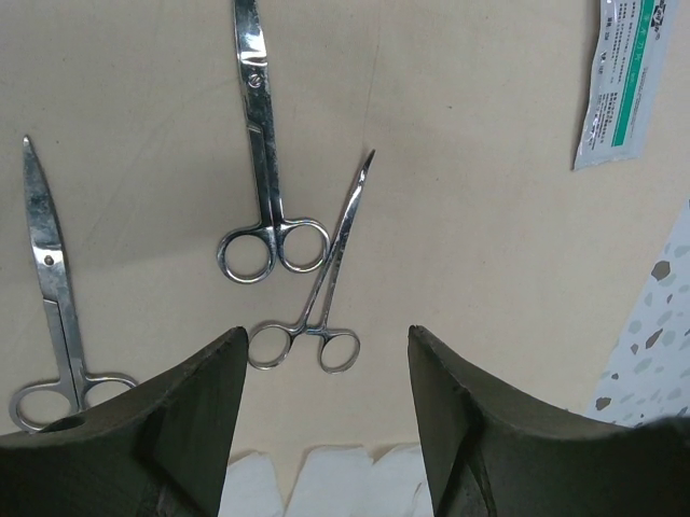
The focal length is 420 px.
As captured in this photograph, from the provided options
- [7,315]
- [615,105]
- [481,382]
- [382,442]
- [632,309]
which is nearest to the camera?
[481,382]

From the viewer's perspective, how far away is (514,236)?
24.3 centimetres

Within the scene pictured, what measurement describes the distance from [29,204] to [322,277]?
0.406ft

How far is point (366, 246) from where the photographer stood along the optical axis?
0.21 meters

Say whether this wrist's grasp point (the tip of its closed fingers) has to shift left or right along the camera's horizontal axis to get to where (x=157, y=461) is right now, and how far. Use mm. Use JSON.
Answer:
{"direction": "left", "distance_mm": 27}

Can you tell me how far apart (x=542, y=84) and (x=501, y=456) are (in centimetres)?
19.9

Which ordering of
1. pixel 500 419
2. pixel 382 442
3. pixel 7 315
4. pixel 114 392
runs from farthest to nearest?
1. pixel 382 442
2. pixel 114 392
3. pixel 7 315
4. pixel 500 419

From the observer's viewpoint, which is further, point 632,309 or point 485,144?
point 632,309

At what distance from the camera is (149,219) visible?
174 mm

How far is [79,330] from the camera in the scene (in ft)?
0.60

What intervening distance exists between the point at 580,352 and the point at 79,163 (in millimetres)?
335

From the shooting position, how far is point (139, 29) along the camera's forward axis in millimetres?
146

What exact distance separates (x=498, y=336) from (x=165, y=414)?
0.778 ft

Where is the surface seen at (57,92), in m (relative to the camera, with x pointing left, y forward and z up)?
(0.104, 0.146, 0.060)

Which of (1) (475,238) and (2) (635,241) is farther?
(2) (635,241)

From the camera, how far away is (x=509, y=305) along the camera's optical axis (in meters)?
0.27

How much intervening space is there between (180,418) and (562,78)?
22.5 centimetres

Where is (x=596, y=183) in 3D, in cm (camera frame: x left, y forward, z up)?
(-14.5, 24.7, 4.7)

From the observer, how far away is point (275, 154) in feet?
0.59

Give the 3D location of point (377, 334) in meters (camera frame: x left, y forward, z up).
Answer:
(-0.015, 0.240, -0.041)

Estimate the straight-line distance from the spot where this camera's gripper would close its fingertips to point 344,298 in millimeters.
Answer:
74

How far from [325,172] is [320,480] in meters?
0.20

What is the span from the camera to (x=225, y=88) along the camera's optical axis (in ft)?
0.53

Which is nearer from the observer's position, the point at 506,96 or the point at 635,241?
the point at 506,96

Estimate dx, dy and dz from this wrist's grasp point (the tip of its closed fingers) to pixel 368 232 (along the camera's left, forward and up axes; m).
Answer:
(-0.016, 0.062, 0.039)

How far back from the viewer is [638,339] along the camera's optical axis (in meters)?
0.34

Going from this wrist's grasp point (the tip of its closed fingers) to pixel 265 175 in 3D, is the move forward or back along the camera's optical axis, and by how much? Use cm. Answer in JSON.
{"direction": "forward", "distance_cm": 3.4}
